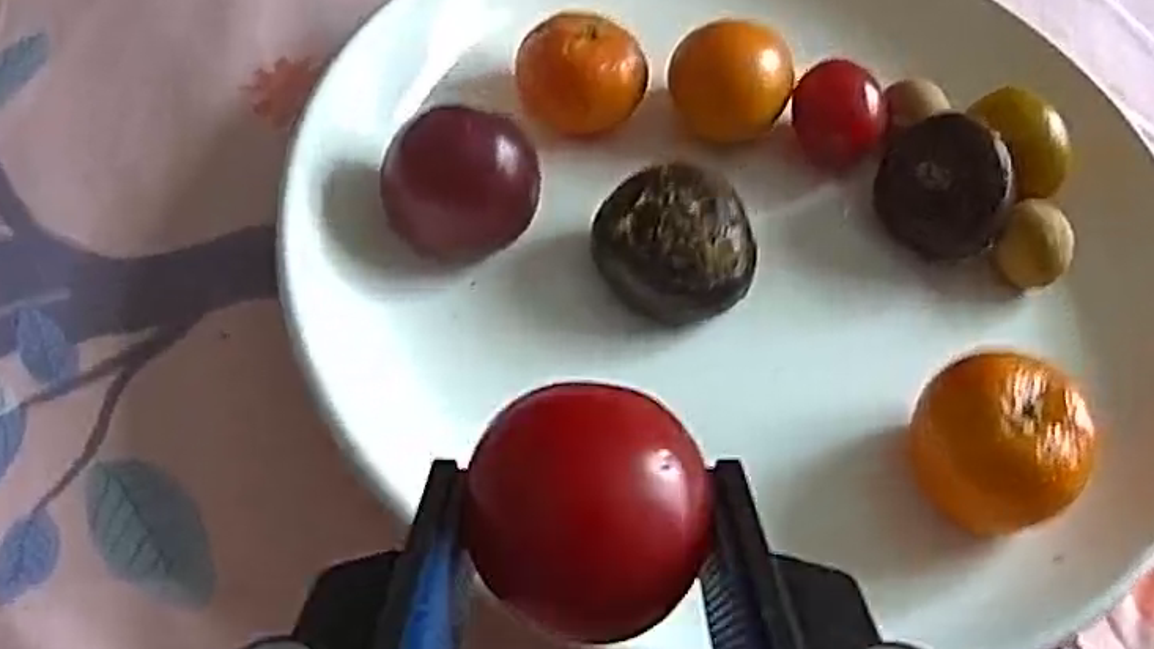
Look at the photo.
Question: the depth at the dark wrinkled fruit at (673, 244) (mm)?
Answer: 235

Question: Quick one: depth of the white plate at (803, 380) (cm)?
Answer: 24.1

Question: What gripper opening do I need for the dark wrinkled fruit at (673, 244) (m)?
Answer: 0.039

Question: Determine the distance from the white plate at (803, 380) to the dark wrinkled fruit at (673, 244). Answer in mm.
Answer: 49

